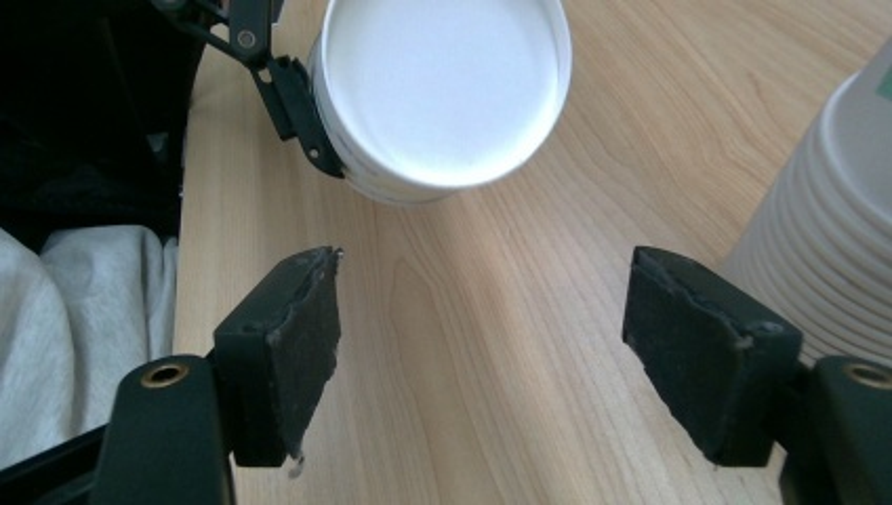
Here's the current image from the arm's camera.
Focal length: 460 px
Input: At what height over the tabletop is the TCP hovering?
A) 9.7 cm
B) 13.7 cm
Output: A)
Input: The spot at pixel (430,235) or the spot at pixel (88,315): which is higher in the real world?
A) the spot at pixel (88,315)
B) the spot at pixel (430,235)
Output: A)
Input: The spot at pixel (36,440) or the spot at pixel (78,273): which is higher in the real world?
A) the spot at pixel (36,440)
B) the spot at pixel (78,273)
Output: A)
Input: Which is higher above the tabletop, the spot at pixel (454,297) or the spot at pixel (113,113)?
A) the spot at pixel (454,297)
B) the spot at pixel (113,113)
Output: B)
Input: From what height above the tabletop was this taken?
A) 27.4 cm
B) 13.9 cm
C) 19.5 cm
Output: C)
